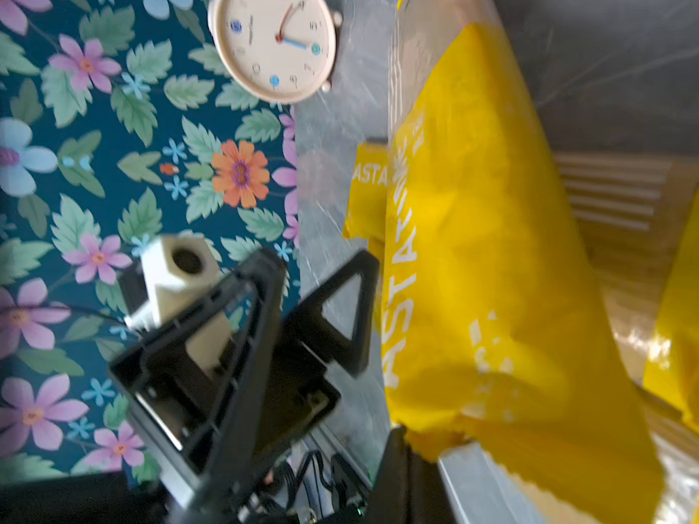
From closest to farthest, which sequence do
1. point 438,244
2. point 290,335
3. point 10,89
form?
point 438,244, point 290,335, point 10,89

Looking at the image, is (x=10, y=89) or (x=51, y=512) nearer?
(x=51, y=512)

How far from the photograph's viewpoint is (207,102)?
0.588 metres

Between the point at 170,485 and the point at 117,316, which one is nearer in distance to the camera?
the point at 170,485

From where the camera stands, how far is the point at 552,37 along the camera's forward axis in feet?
0.523

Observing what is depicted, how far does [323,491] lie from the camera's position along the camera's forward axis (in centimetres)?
47.7

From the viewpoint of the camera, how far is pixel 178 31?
566 mm

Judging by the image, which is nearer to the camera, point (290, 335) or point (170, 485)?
point (170, 485)

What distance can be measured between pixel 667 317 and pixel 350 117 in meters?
0.338

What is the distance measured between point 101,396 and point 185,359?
0.510m

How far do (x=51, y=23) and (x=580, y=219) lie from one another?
67.1cm

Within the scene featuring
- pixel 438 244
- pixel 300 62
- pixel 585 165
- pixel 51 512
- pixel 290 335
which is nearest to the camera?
pixel 438 244

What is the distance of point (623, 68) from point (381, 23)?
0.236m

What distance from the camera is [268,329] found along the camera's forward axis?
142mm

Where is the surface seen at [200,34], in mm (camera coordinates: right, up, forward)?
(-231, 341, 578)

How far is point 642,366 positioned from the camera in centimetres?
11.3

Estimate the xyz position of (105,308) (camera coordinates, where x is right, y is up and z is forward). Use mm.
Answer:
(-342, -60, 558)

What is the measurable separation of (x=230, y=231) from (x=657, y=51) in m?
0.592

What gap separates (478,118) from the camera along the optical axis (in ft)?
0.360

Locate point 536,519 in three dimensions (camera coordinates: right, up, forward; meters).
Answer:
(0.110, -0.142, 0.189)

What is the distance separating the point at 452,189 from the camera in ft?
0.339

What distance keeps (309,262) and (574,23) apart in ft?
1.424

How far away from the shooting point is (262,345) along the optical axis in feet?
0.465
